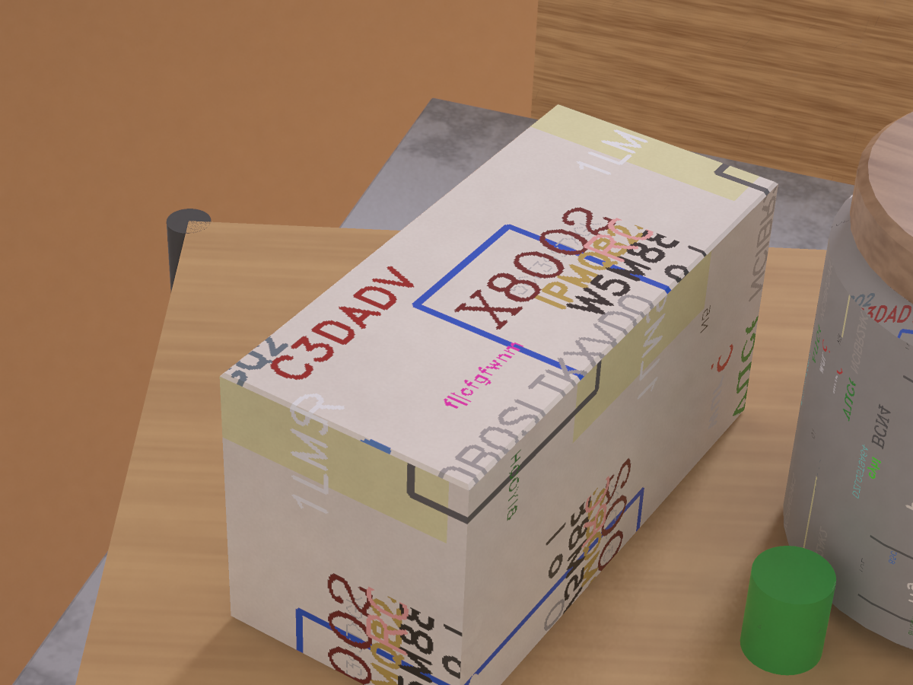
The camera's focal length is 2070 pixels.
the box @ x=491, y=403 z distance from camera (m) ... 0.432
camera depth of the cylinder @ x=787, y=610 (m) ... 0.460
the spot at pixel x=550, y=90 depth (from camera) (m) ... 1.465
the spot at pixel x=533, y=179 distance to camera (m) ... 0.502
